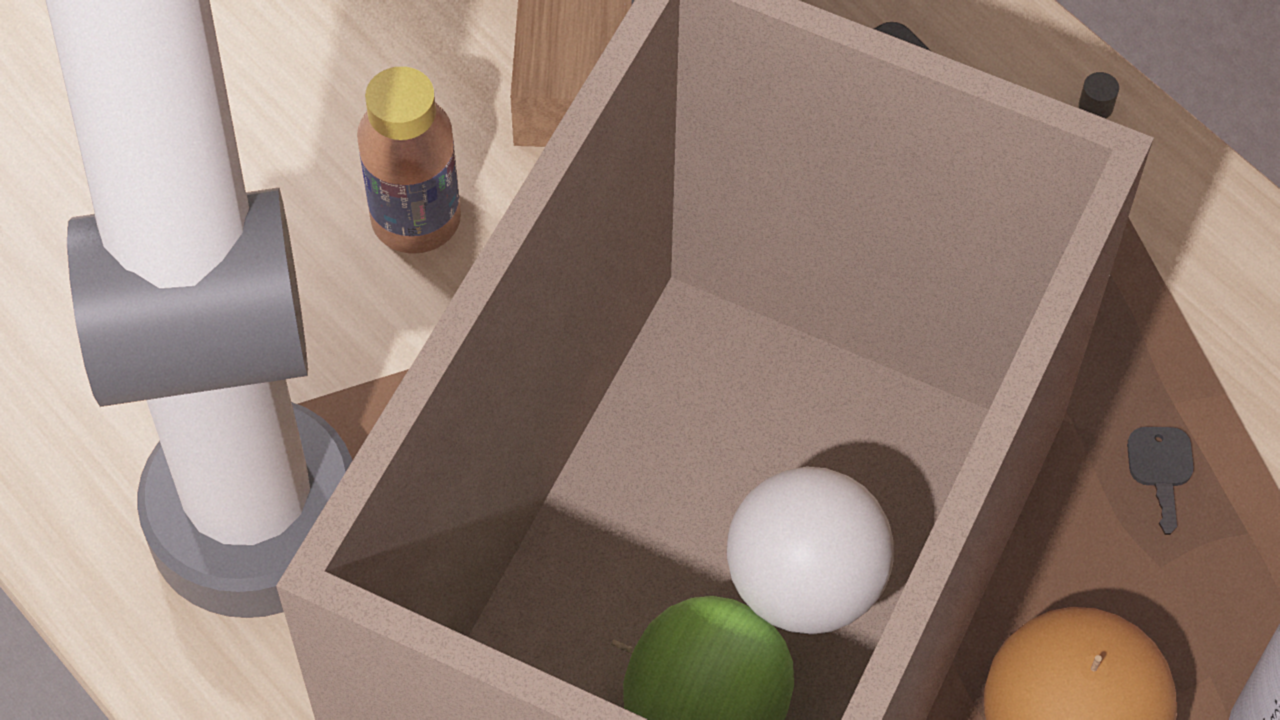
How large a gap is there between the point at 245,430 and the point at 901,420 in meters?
0.31

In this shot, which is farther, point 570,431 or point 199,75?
point 570,431

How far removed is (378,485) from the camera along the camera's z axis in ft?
2.82

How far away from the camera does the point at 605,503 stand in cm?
109.5

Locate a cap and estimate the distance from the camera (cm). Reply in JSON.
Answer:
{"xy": [1099, 94], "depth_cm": 119.1}

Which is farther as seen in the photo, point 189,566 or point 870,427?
point 870,427

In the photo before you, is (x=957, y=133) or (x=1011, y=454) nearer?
(x=1011, y=454)

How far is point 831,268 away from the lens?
1.08 meters

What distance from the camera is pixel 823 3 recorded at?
4.061 feet

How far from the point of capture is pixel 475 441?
0.95m

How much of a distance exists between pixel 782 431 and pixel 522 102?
0.20 m

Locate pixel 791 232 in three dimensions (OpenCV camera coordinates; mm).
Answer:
(65, -54, 1074)

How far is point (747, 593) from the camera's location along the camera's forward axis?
0.99m

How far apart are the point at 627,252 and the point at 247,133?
23.9 centimetres

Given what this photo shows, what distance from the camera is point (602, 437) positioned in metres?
1.11

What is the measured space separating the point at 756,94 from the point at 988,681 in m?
0.25

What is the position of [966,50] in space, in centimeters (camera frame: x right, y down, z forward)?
(15.9, -15.1, 122.4)

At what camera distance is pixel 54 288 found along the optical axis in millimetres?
1154

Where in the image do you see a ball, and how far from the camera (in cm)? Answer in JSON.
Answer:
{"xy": [810, 550], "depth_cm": 97.6}
